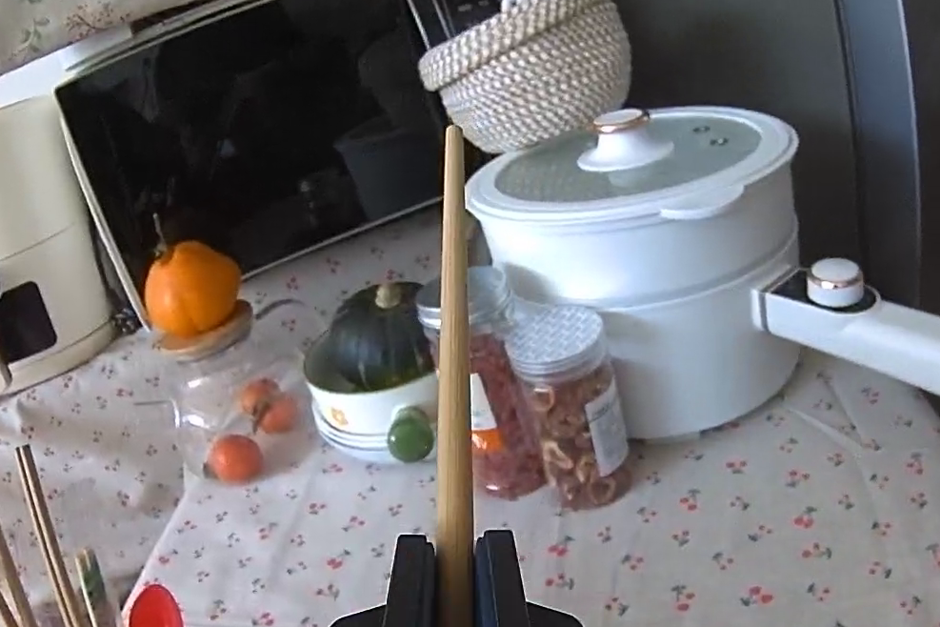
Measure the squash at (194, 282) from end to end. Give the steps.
Real size ≈ 7.6 cm
Endpoints: (169, 335), (211, 248)
Size in pixels = sqrt((211 - 169)^2 + (335 - 248)^2) = 97 px
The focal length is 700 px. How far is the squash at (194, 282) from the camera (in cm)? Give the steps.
Distance from the camera = focal length * real size / size in pixels = 700 * 7.6 / 97 = 54.8 cm
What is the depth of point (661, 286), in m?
0.40
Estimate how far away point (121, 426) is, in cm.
69.8
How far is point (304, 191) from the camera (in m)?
0.65
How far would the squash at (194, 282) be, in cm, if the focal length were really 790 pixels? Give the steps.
Distance from the camera = focal length * real size / size in pixels = 790 * 7.6 / 97 = 61.9 cm
